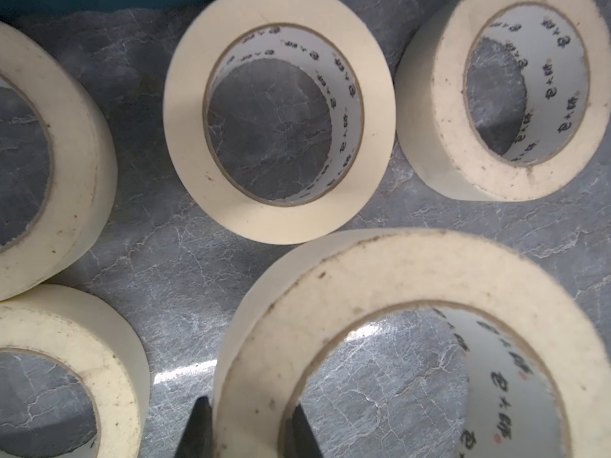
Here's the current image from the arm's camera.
How far away does pixel (169, 95) sit from the point where this was shot? Answer in inches. Answer: 5.5 inches
How far away does pixel (176, 251) sit from the point where this was shot? Answer in inches. Answer: 7.1 inches
How far away does pixel (479, 310) sit from the point where this was shot? Answer in inches. Answer: 3.7 inches
